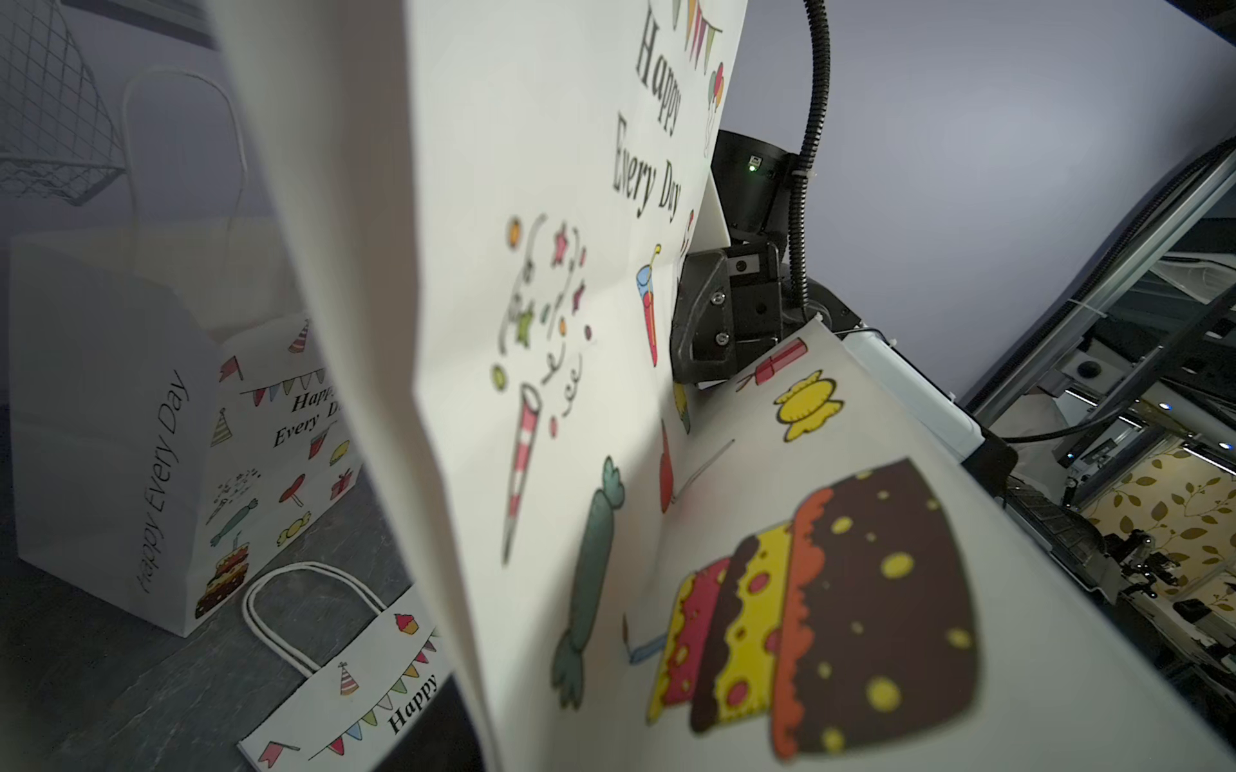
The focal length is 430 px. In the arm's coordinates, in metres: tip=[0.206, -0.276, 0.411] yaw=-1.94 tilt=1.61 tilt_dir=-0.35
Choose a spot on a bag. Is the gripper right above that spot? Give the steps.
Bag: at (187, 454)
Spot straight below the gripper: below the image
Gap right in the image ≈ -0.232 m
Gap up in the image ≈ 0.187 m
Image right, in the arm's axes = (cos(yaw), sin(yaw)) = (cos(-1.94), sin(-1.94)) = (-0.361, -0.933)
Image up, in the arm's axes = (-sin(yaw), cos(yaw)) = (0.933, -0.361)
Move = gap right × image right + gap up × image up = -0.232 × (-0.361, -0.933) + 0.187 × (0.933, -0.361) = (0.258, 0.149) m
New position = tip + move = (0.206, -0.276) + (0.258, 0.149) = (0.464, -0.127) m
Length of the move = √(0.258² + 0.149²) = 0.298 m
Lined up (within 0.02 m)? 0.298 ≥ 0.02, so no
